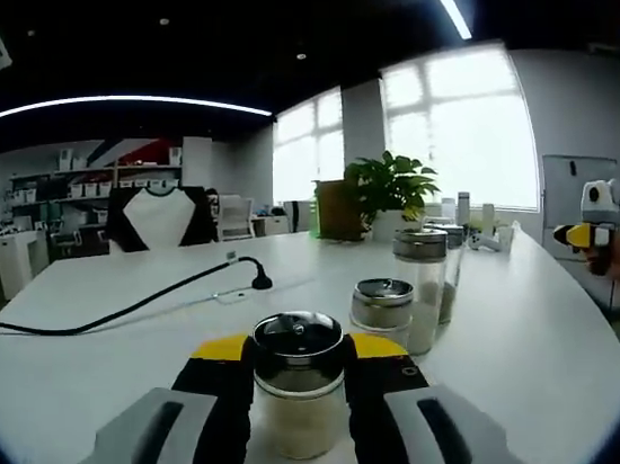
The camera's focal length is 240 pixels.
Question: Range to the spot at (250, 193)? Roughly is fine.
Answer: About 495 centimeters

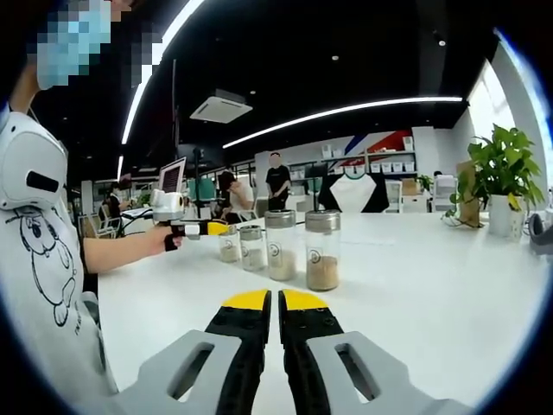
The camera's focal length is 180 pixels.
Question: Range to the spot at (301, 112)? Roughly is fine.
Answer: About 393 centimeters

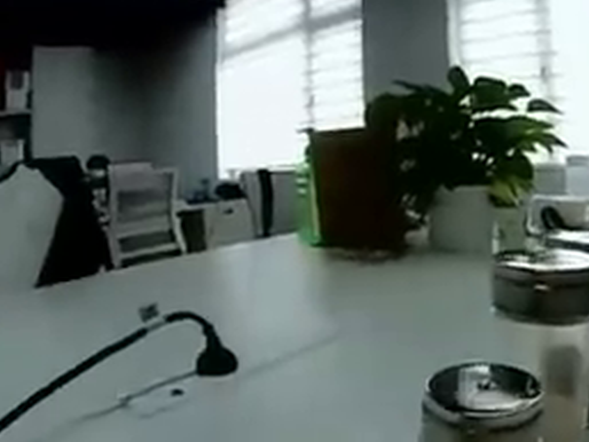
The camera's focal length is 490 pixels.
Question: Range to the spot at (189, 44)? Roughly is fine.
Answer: About 460 centimeters

